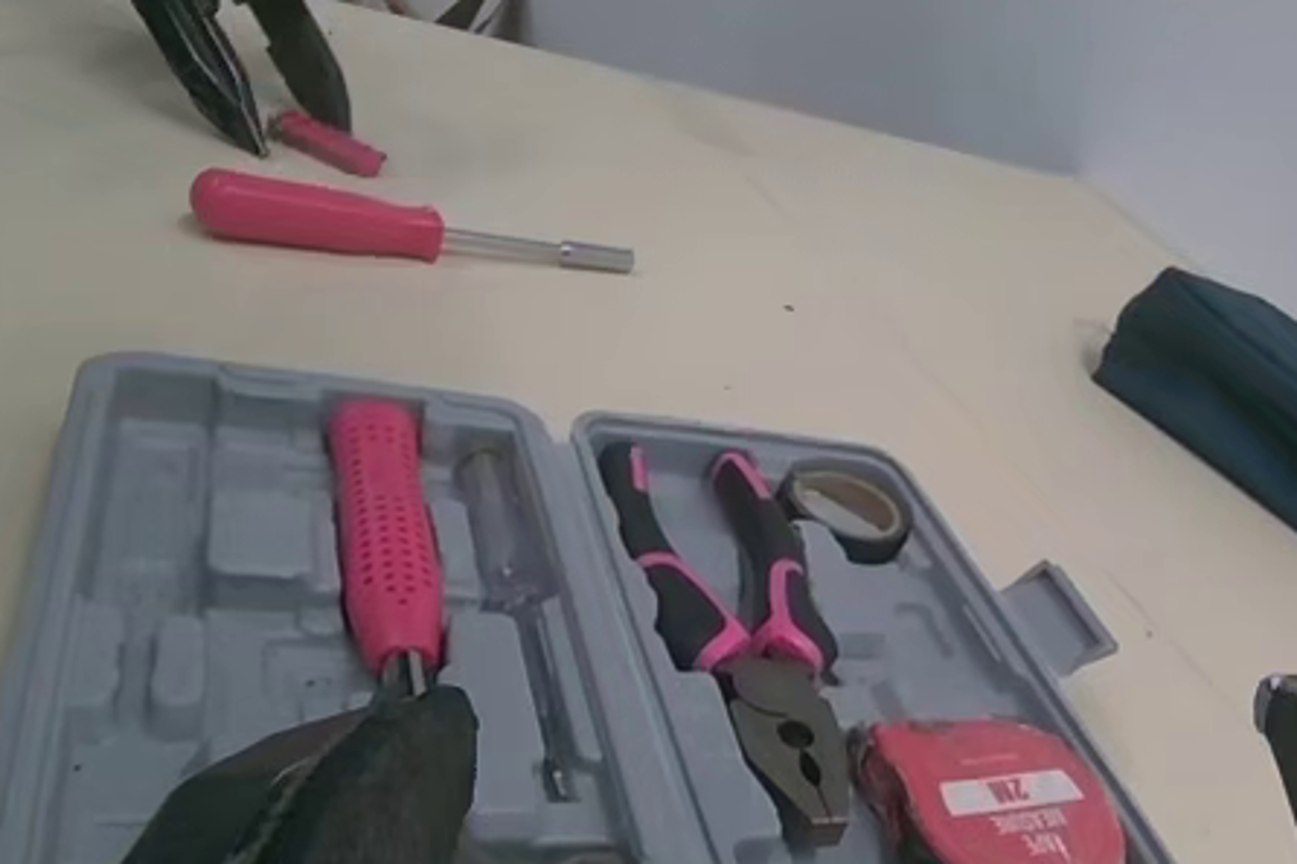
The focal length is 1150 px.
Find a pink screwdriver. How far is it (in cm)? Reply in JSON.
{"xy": [234, 202], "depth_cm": 40.4}
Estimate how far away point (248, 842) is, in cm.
6.4
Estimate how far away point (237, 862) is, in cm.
6.2
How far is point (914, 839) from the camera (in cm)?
26.8
